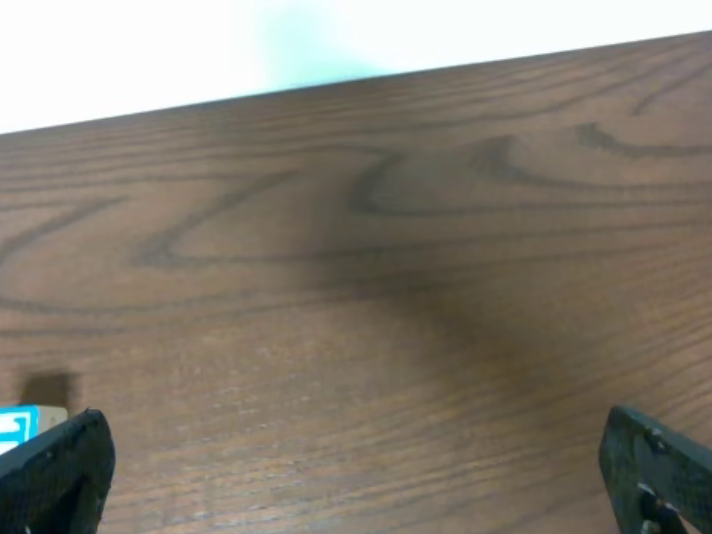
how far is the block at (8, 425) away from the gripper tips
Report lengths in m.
0.228
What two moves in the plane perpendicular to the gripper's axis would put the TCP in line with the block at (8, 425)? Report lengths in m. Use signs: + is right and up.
[-0.169, -0.099]
